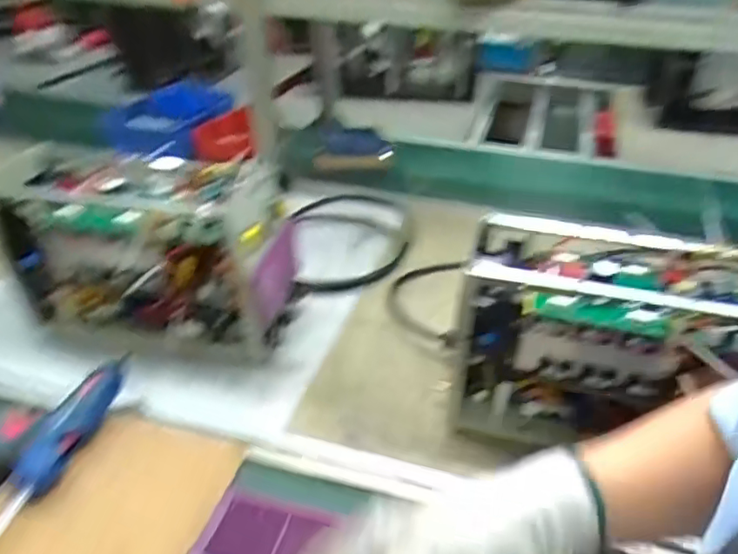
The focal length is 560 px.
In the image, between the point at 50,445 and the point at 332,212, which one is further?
the point at 332,212

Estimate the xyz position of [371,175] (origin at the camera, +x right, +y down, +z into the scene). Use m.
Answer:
(0.006, -0.214, 1.191)

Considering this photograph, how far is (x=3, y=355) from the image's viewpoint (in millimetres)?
821

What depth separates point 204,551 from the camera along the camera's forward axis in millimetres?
530

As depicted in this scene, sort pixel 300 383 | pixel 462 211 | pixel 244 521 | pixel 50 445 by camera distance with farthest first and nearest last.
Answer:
pixel 462 211
pixel 300 383
pixel 50 445
pixel 244 521

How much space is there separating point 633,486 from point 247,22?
1.00 meters

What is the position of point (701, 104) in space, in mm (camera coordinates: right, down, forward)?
(1059, -547, 1729)

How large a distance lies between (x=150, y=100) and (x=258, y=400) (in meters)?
0.95

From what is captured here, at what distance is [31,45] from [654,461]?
7.851 ft

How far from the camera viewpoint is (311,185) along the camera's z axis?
1.21 metres

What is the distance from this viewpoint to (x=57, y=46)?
2.04 m

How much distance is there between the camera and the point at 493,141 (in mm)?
1419

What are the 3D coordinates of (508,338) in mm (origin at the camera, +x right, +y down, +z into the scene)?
(151, 66, 599)

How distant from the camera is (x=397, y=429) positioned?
694mm

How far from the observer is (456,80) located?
1721mm

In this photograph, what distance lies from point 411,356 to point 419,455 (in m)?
0.15

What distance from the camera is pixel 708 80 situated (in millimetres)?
1646

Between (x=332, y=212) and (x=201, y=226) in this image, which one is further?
(x=332, y=212)

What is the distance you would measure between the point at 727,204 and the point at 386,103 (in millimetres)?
961

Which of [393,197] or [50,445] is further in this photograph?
[393,197]

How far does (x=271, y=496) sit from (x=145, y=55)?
143.4 cm

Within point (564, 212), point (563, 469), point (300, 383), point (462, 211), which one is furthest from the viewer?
point (564, 212)

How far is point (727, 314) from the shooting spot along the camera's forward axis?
1.695 feet
